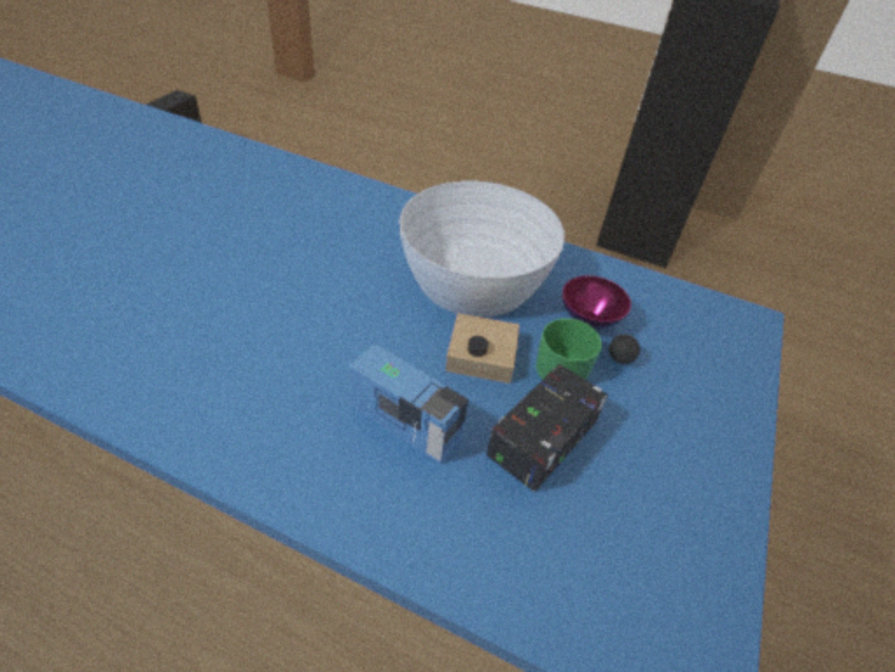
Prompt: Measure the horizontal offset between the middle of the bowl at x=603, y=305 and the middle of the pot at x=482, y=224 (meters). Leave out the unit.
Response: 0.178

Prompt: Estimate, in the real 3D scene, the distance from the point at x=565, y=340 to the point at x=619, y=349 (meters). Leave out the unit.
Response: 0.069

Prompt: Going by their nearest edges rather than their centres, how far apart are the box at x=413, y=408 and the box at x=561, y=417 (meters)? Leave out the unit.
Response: 0.034

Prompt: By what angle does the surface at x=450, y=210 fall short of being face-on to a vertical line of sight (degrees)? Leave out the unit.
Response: 73

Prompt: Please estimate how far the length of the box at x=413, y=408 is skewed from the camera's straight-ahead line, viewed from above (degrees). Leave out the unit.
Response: 59

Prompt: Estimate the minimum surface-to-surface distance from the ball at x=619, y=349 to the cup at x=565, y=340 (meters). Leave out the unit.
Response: 0.029

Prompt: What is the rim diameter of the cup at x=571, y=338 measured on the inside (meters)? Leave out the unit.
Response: 0.070

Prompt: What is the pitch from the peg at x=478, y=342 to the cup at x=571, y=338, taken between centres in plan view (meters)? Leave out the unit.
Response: 0.114

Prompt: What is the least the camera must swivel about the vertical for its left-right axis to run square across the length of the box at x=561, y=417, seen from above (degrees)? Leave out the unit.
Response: 37

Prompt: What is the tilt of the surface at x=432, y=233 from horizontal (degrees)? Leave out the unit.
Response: 67

